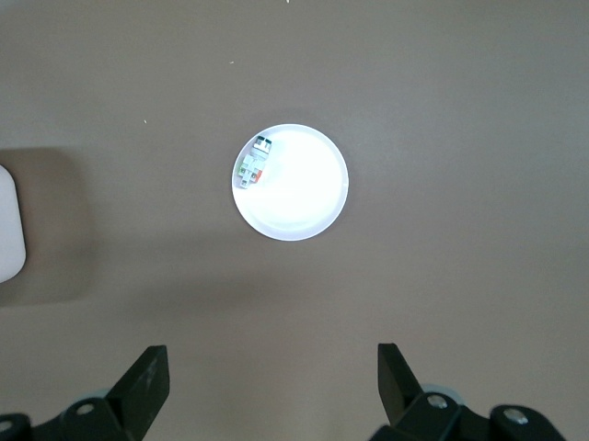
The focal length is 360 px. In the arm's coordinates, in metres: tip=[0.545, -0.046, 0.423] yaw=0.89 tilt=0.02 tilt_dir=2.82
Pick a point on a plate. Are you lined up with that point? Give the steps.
Plate: at (297, 197)
Spot straight below the gripper: (289, 234)
Offset right in the picture ≈ 0.014 m
Offset up in the picture ≈ 0.061 m
Picture right, in the arm's axes = (cos(yaw), sin(yaw)) = (cos(0.89), sin(0.89)) = (0.629, 0.777)
Picture up, in the arm's axes = (-sin(yaw), cos(yaw)) = (-0.777, 0.629)
Move = offset right · picture right + offset up · picture up = 0.014 · (0.629, 0.777) + 0.061 · (-0.777, 0.629) = (-0.039, 0.049) m
New position = tip + move = (0.545, -0.046) + (-0.039, 0.049) = (0.506, 0.003) m
Distance to move = √((-0.039)² + 0.049²) = 0.063 m
Lined up (within 0.02 m)? 0.063 ≥ 0.02, so no
